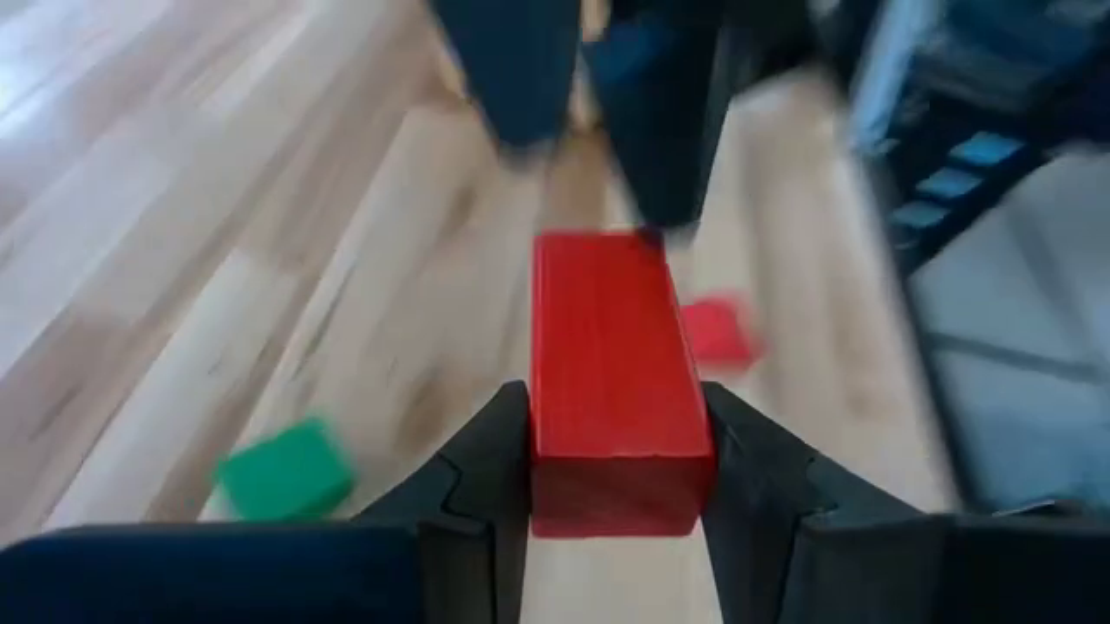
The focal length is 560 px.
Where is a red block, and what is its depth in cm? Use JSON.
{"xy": [621, 441], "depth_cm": 8.5}
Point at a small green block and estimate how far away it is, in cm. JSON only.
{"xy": [287, 477], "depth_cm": 18.9}
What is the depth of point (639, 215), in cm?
12.2
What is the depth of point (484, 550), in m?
0.063
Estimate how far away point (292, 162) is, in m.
0.295
